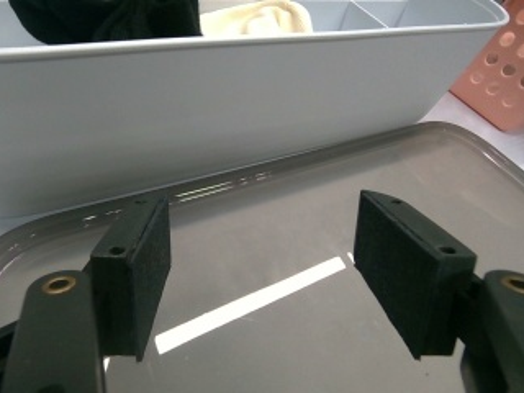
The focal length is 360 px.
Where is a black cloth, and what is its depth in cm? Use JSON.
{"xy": [61, 20], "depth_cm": 12.0}
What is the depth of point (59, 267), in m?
0.134
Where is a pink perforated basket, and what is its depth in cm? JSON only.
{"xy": [513, 85], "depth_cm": 25.3}
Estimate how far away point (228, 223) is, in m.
0.162
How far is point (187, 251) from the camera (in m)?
0.149
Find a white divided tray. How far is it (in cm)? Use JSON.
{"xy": [36, 126], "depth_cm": 11.0}
